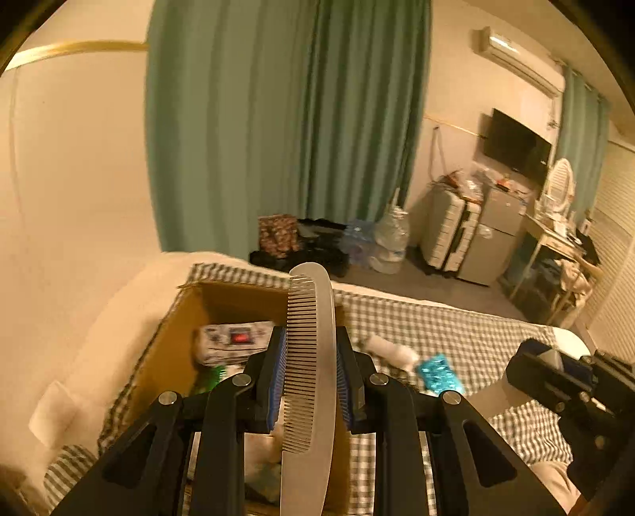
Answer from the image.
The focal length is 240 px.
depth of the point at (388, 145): 62.4 inches
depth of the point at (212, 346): 11.8 inches
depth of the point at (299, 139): 63.6 inches
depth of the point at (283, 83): 42.0 inches
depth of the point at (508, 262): 62.6 inches
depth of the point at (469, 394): 12.9 inches
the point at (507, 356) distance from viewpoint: 15.2 inches
